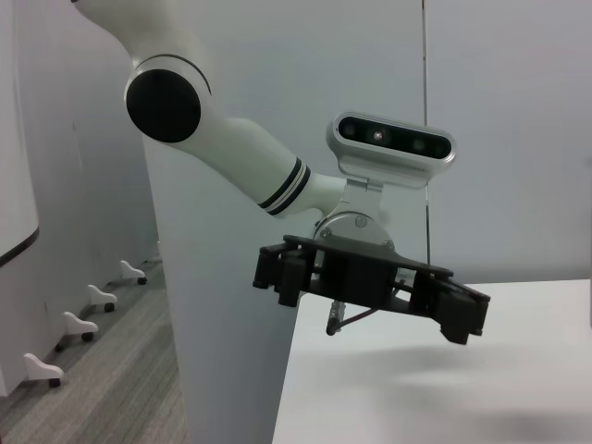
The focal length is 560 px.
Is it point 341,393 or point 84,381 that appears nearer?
point 341,393

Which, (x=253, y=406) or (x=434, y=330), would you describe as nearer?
(x=434, y=330)

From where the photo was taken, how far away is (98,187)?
2.156 meters

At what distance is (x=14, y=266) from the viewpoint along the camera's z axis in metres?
1.681

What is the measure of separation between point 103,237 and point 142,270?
433 mm

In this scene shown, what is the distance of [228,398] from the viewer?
34.92 inches

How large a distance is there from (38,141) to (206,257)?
4.019ft

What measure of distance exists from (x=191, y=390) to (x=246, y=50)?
20.61 inches

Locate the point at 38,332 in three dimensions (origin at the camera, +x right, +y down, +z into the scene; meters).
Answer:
(-0.852, 0.353, 1.827)

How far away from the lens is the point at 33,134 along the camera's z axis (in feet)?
5.754

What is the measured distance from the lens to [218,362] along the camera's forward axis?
869mm

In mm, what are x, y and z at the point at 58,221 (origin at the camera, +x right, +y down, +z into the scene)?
(-830, -6, 1926)

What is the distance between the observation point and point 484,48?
2.348 ft

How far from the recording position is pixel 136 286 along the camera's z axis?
2465 millimetres

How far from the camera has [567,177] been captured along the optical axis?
0.764 metres

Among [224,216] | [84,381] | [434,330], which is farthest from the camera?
[84,381]

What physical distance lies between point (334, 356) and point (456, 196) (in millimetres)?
312

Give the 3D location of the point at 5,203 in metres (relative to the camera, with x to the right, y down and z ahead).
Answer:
(-0.759, -0.052, 1.445)

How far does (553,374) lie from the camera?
0.553 metres

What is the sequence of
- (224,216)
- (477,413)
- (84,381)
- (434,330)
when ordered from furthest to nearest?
(84,381), (224,216), (434,330), (477,413)

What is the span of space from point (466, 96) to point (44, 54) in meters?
1.513

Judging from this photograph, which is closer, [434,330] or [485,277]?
[434,330]

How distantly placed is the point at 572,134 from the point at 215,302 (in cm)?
54.8
